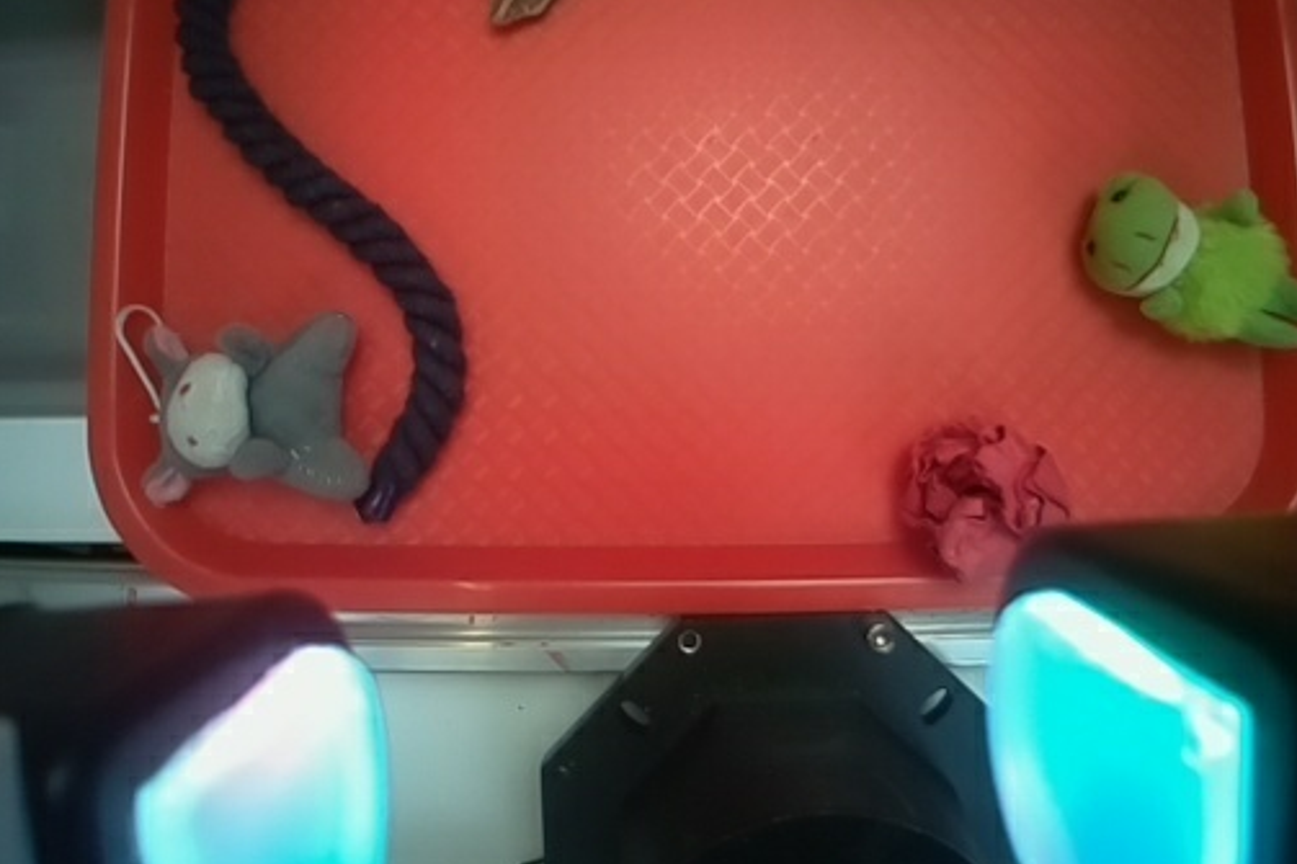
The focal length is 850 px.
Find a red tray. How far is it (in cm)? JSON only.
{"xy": [1282, 70], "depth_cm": 28.4}
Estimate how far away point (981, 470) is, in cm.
25.8
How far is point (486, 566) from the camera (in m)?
0.270
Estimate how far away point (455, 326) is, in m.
0.268
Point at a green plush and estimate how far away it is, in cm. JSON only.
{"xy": [1184, 264], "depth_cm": 26.3}
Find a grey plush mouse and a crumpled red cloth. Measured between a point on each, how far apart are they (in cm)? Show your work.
Grey plush mouse: at (251, 411), depth: about 24.6 cm
Crumpled red cloth: at (981, 488), depth: about 26.0 cm
Offset in the image plane: about 22.0 cm
Depth offset = 26.0 - 24.6 = 1.4 cm
Straight-line distance = sqrt(offset in the image plane^2 + depth offset^2) = sqrt(22.0^2 + 1.4^2) = 22.0 cm
